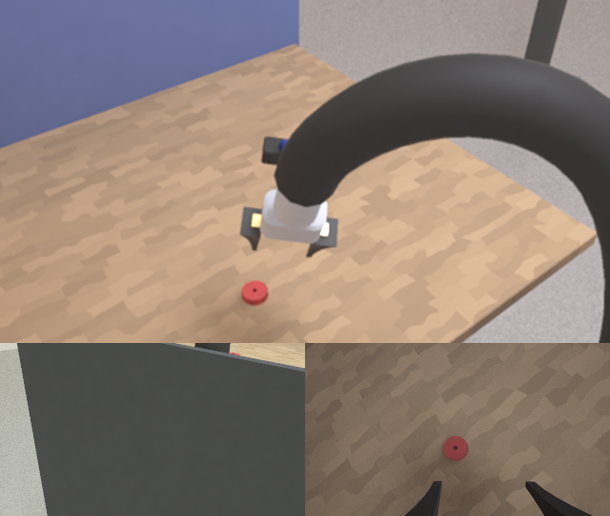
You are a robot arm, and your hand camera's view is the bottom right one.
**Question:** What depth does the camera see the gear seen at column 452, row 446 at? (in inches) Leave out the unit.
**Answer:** 12

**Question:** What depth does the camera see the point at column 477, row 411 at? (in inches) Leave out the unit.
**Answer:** 12

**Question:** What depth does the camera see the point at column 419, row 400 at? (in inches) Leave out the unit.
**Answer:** 13

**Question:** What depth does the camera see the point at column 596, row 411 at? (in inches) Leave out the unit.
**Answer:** 11

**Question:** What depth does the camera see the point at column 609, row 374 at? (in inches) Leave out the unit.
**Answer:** 12

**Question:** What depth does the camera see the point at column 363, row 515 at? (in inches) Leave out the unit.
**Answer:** 12

